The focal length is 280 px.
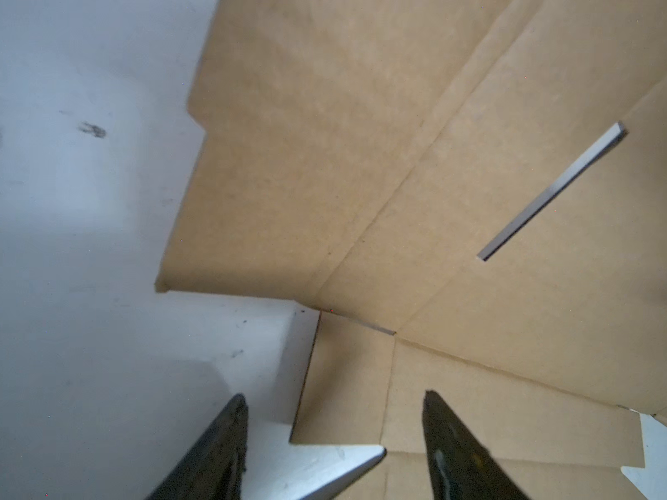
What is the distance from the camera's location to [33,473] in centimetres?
7.4

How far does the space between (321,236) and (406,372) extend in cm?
8.6

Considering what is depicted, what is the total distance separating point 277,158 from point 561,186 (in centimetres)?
9.7

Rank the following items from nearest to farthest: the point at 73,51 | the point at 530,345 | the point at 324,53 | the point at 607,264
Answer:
the point at 324,53 < the point at 73,51 < the point at 607,264 < the point at 530,345

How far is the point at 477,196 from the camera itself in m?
0.095

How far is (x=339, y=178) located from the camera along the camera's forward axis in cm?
8.3

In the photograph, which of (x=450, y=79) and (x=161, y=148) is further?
(x=161, y=148)

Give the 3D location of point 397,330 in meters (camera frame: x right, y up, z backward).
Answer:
(0.032, -0.037, -0.139)

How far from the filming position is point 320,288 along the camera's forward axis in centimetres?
11.5

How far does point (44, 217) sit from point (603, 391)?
35.2cm

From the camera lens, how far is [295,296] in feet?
0.382

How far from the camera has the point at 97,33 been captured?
0.335ft

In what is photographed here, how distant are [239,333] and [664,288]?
207mm

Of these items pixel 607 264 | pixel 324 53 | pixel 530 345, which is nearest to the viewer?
pixel 324 53

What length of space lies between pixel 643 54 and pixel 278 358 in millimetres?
144

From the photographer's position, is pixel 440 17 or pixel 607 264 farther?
pixel 607 264

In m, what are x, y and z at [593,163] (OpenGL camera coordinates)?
(0.087, 0.027, -0.094)

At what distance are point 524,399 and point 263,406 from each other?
173 mm

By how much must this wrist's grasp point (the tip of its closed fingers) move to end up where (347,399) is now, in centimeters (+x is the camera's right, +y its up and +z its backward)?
(0.7, -1.2, -2.8)

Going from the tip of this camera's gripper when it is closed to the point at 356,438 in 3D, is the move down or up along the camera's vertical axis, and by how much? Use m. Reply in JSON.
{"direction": "down", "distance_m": 0.026}

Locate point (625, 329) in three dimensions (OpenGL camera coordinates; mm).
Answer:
(169, -43, -163)

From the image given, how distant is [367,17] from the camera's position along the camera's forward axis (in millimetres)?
60

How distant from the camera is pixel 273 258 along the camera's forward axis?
102 mm

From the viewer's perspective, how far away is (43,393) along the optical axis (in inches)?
3.07

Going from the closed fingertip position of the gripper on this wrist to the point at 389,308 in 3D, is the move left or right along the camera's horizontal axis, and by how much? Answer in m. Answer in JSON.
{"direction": "right", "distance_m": 0.026}

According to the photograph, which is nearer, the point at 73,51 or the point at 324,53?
the point at 324,53

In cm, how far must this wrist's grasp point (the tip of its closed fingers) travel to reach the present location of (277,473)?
3.5
